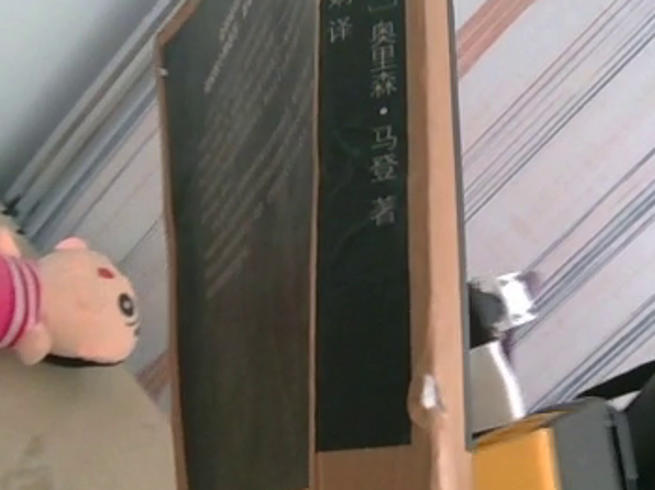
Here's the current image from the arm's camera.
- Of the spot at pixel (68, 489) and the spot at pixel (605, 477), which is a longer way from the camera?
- the spot at pixel (68, 489)
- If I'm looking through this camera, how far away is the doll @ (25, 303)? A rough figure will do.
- 59 cm
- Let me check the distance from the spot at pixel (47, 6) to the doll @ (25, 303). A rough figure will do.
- 33 cm
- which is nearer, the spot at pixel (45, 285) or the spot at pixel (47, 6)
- the spot at pixel (45, 285)
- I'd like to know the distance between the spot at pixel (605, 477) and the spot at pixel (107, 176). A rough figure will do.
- 74 cm
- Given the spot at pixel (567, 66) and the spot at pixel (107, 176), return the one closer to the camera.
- the spot at pixel (567, 66)
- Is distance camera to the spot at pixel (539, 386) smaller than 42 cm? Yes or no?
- no
